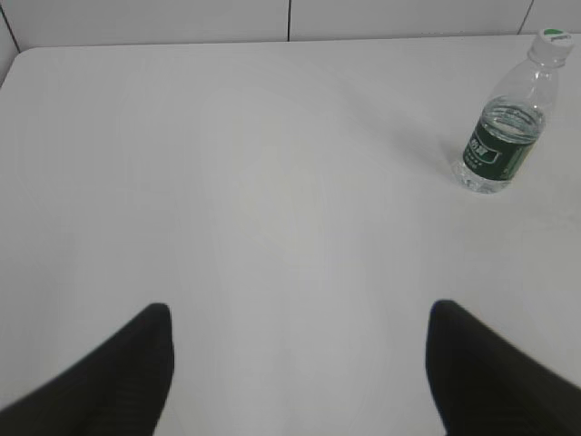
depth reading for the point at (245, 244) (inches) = 17
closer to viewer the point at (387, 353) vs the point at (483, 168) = point at (387, 353)
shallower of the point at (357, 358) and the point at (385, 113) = point at (357, 358)
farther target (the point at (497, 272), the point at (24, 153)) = point at (24, 153)
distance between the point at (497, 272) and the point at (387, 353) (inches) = 5
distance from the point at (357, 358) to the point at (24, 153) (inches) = 16
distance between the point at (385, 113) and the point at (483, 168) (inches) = 6
